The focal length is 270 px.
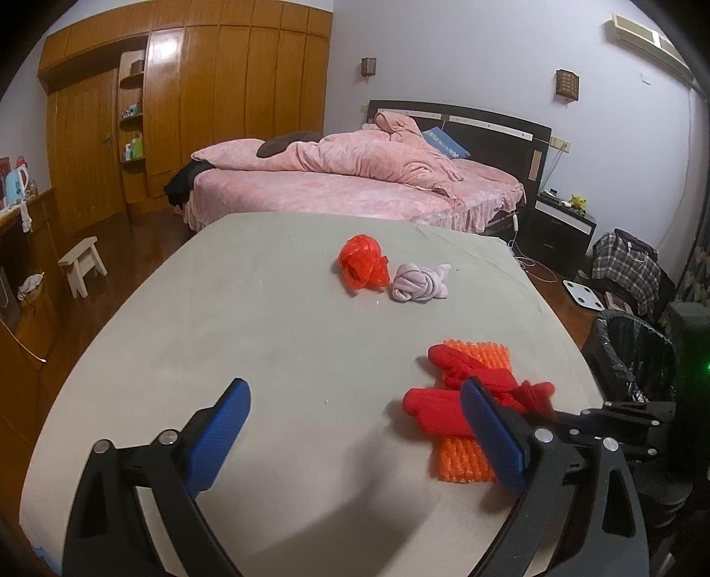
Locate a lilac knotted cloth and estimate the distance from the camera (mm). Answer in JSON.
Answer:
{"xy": [420, 282], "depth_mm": 285}

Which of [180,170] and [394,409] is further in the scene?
[180,170]

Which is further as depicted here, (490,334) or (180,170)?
(180,170)

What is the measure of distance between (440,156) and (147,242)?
83.79 inches

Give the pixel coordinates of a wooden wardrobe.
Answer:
[200,89]

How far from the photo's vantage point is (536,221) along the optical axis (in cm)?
156.3

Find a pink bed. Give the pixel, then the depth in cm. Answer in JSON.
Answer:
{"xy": [355, 182], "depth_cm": 98.4}

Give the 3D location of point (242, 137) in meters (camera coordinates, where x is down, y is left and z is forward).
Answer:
(-1.889, 1.297, 2.508)

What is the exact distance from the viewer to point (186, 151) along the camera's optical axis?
2.138 metres

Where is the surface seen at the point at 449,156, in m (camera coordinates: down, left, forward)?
(-1.190, -0.766, 1.893)

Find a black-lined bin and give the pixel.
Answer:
[635, 351]

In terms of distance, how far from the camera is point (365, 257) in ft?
0.986

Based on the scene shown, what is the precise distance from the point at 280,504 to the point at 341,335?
0.157 meters

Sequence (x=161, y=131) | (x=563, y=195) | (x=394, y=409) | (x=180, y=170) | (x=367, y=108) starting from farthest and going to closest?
(x=367, y=108)
(x=161, y=131)
(x=563, y=195)
(x=180, y=170)
(x=394, y=409)

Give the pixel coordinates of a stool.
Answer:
(82, 262)

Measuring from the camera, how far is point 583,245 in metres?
1.343

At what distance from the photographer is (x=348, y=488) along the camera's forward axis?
13.8cm

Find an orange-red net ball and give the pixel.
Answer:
[362, 262]

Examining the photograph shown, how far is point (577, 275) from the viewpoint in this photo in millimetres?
1546

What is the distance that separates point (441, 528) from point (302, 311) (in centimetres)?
22.9

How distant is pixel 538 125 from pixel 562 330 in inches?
86.85

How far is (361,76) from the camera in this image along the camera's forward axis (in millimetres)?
2382

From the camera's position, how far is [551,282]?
1434 mm
